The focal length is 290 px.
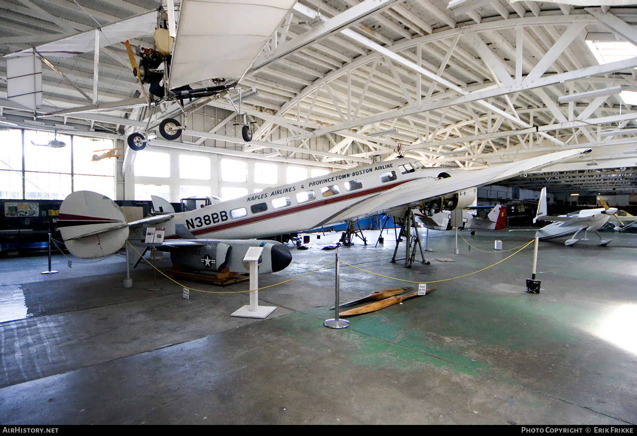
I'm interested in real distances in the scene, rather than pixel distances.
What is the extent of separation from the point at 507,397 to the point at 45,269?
15.3m

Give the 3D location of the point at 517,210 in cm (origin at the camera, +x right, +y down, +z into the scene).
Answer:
(2601, -103, 3859)

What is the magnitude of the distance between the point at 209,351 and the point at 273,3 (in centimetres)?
547

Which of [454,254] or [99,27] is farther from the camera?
[454,254]

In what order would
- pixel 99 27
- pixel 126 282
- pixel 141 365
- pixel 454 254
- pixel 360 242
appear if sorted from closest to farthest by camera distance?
pixel 141 365, pixel 99 27, pixel 126 282, pixel 454 254, pixel 360 242

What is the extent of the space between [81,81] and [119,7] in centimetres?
633

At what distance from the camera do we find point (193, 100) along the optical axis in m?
10.0

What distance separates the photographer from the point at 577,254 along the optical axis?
15148 millimetres

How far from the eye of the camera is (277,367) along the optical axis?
411 cm

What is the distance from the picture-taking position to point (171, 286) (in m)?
8.84

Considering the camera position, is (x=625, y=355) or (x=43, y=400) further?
(x=625, y=355)

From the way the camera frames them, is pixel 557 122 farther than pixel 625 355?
Yes

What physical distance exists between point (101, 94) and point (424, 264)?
1813 centimetres

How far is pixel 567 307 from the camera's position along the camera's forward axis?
6.78 metres

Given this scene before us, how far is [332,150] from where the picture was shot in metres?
29.6

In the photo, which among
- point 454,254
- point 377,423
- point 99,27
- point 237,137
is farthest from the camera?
point 237,137

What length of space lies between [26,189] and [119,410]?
75.7 feet

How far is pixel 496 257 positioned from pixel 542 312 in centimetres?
842

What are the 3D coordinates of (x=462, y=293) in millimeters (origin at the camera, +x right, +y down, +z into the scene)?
(3883, 2036, 7957)

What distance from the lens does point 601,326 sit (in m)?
5.65

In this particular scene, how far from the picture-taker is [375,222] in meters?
31.1

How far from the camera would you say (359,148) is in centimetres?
3475

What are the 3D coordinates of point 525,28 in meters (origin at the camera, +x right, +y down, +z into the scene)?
(7.77, -7.10, 11.05)
